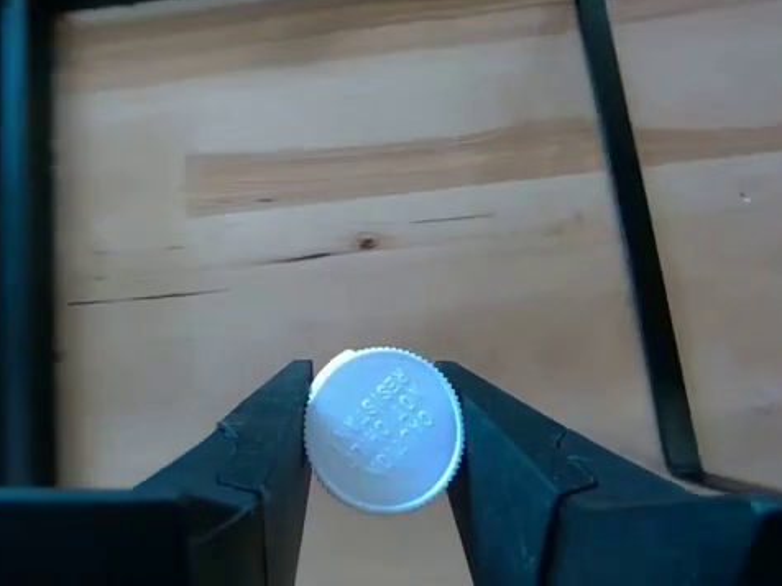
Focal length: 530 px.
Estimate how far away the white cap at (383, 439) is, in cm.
8.1
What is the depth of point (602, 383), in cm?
17.7
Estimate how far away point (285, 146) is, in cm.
19.9
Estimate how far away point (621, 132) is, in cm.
19.2
